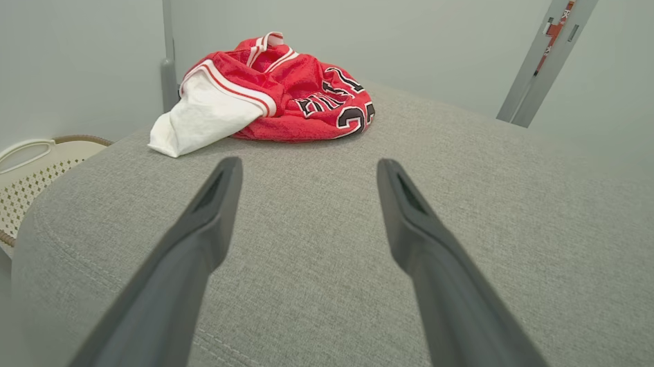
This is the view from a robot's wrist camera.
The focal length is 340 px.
the garment near (277, 94) depth value (inches):
13.4
the surface at (45, 51) depth value (inches):
21.2
the surface at (302, 236) depth value (inches):
10.5
the surface at (568, 341) depth value (inches):
9.4
the surface at (356, 289) depth value (inches):
9.6
the surface at (365, 34) depth value (inches):
33.0
camera range to the surface at (161, 212) (inches):
10.4
